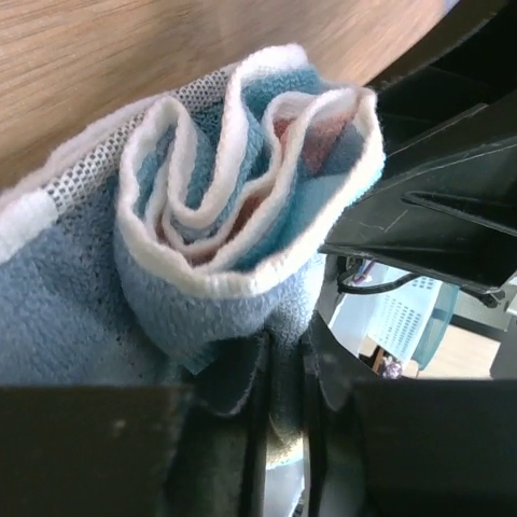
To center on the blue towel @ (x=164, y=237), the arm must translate left.
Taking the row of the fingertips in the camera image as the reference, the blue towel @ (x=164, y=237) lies above it.
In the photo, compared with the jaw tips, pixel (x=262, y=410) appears lower.
